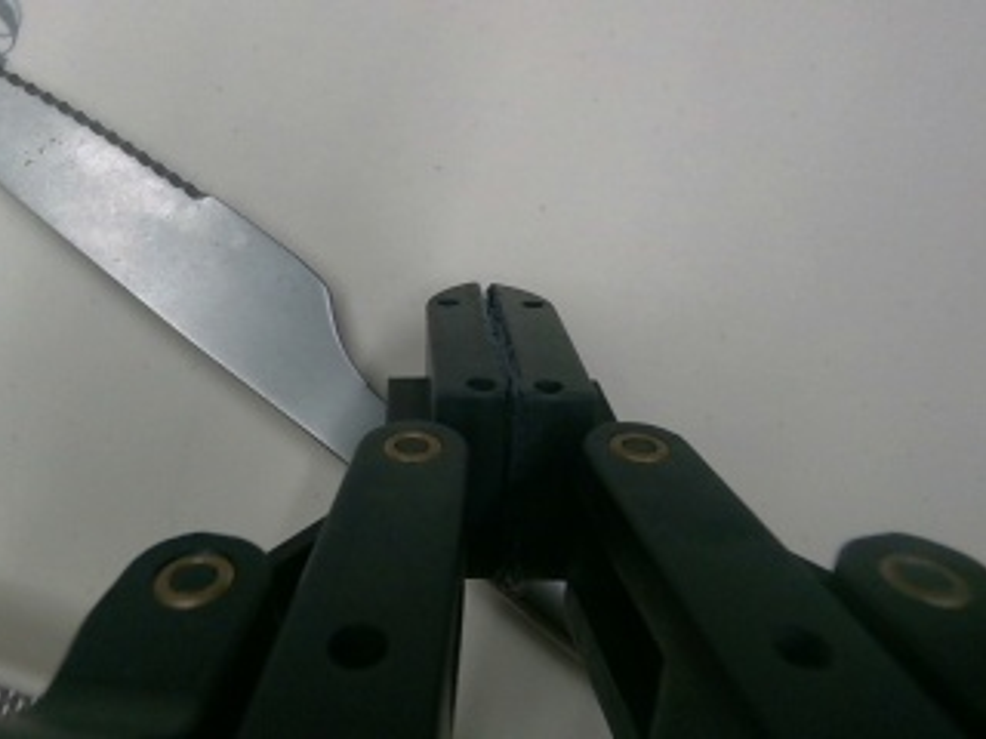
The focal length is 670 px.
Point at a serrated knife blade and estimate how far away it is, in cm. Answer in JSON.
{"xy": [232, 287], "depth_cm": 11.0}
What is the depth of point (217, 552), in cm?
6.2
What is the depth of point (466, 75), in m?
0.116
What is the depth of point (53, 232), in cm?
10.9
